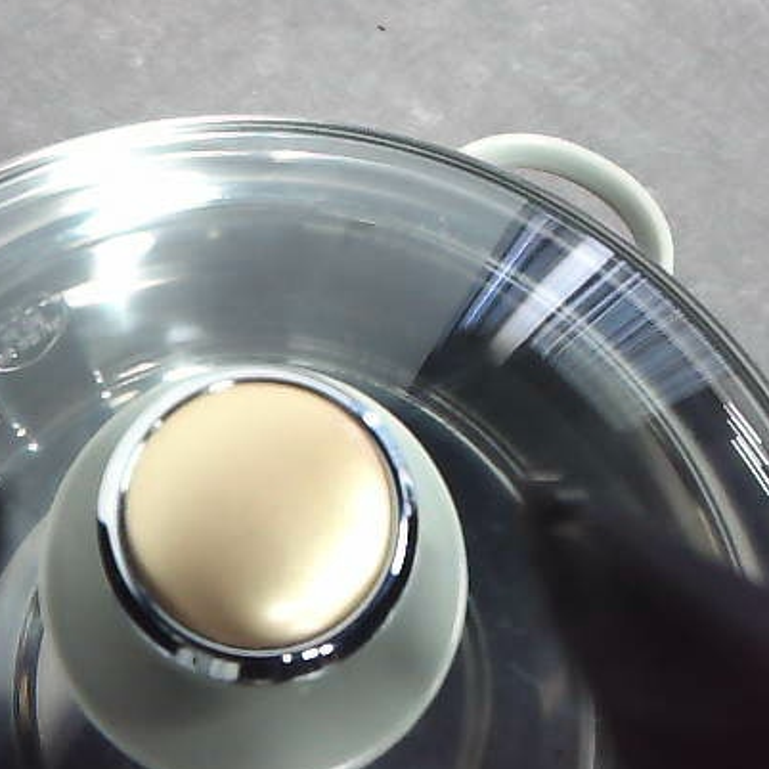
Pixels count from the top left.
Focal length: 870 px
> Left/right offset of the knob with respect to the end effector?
Left 0.001m
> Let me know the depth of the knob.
About 0.124m
